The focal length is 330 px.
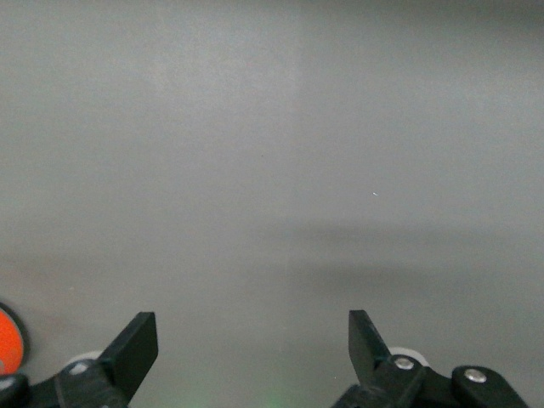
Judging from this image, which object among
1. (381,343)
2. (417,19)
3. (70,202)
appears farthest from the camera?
(70,202)

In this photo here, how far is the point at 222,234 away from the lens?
1.826 feet

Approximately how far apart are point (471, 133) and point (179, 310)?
1.875ft

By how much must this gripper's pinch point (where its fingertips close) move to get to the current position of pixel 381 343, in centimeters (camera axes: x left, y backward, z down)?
(-4.8, 4.7, -1.3)

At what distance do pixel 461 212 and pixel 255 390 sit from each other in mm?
490

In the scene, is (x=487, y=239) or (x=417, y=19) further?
(x=487, y=239)

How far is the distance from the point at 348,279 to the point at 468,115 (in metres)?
0.327

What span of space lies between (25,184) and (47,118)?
11.9 centimetres

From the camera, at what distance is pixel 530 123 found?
51.3 centimetres

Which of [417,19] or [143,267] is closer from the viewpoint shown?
[417,19]

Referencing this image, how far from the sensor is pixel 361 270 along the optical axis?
56.6 cm

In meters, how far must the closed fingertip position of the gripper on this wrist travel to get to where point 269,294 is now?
0.423

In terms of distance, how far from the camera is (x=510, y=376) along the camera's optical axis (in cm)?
60.4

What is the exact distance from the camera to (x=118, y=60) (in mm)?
503

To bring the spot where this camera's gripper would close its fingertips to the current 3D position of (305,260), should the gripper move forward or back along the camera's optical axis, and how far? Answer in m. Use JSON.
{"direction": "forward", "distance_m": 0.400}

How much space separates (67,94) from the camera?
51.4cm

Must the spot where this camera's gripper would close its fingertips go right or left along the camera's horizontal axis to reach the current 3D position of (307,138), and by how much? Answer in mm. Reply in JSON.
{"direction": "right", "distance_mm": 62}

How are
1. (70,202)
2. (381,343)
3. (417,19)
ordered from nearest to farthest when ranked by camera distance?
(381,343) < (417,19) < (70,202)

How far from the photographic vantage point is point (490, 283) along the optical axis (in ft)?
1.864

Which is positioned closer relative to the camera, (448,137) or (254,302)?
(448,137)

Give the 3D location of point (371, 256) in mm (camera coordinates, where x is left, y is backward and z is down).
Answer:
(-164, -561, 83)

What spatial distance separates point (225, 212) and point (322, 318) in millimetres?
255

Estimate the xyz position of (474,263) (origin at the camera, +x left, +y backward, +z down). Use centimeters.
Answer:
(-34.4, -56.1, 9.7)

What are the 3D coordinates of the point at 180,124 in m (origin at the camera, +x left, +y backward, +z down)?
(0.149, -0.521, -0.132)

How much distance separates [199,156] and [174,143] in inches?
1.75

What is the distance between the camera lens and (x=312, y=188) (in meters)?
0.539

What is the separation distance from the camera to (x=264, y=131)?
521mm
